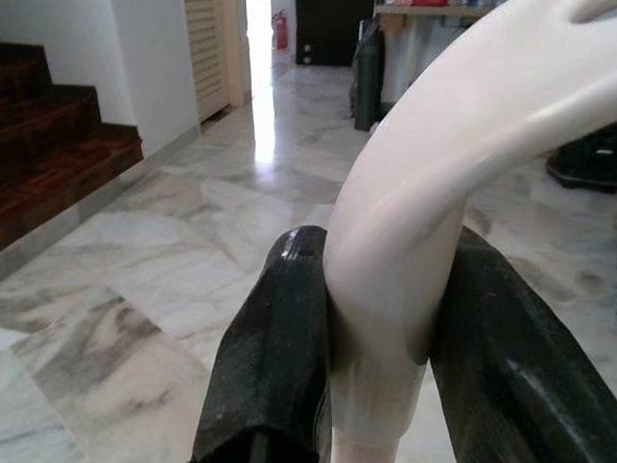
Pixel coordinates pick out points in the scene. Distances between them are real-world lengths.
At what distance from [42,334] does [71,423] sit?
0.33 m

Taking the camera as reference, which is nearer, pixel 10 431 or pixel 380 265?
pixel 380 265

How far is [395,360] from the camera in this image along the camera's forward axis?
77 millimetres

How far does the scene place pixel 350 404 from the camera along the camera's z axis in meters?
0.09

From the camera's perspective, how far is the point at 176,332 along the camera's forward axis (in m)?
1.15

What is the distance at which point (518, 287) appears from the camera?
65 millimetres

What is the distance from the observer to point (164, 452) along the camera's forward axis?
34.37 inches

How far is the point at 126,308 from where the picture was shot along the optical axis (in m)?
1.23

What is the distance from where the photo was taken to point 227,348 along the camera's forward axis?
63 millimetres

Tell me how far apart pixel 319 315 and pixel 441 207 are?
24 mm

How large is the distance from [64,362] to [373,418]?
3.892 ft

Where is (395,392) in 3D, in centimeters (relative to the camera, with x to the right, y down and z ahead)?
(1.8, 3.3, 8.6)

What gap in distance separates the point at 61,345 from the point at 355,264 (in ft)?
4.15

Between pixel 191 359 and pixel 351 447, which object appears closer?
pixel 351 447

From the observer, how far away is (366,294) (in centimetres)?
6.5

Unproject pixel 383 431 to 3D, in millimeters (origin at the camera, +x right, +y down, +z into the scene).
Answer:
(18, 47, 100)

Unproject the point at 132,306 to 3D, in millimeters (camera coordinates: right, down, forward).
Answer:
(-516, 220, 1232)

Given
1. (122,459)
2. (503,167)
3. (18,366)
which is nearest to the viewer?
(503,167)

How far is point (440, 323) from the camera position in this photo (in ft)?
0.23

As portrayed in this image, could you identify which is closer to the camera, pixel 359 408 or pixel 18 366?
pixel 359 408

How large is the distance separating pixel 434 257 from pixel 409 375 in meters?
0.03

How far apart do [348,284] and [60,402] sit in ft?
3.72

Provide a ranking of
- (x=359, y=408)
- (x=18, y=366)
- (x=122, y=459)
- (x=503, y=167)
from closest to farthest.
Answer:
(x=503, y=167)
(x=359, y=408)
(x=122, y=459)
(x=18, y=366)
